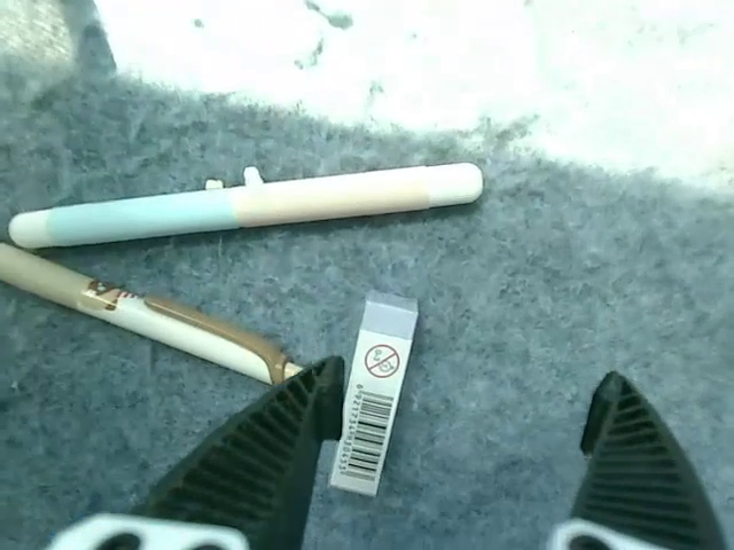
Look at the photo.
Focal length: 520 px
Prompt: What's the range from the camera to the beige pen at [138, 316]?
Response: ~16 cm

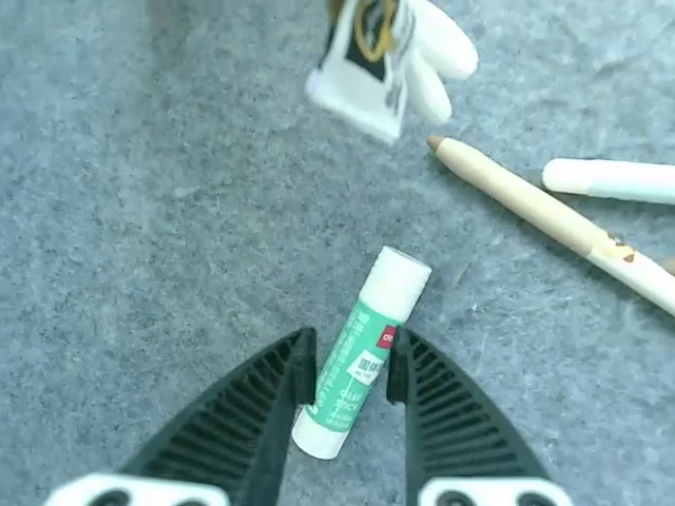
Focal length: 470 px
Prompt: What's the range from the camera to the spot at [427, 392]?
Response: ~10 cm

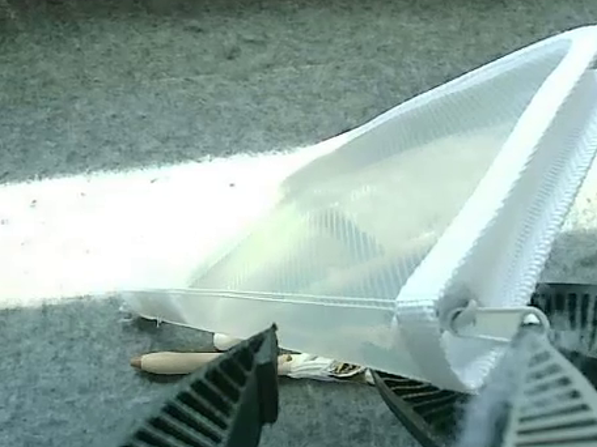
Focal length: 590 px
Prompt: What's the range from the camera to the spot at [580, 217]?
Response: ~37 cm

